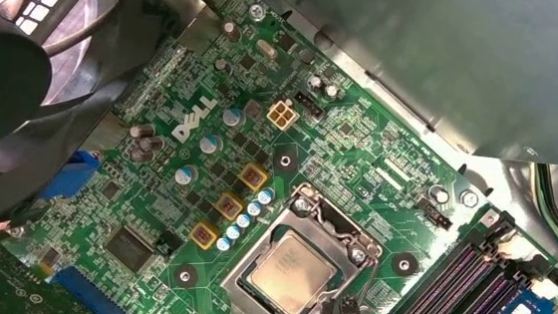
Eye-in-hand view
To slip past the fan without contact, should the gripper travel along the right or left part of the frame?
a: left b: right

b

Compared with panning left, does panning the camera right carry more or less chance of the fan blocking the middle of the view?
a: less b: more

a

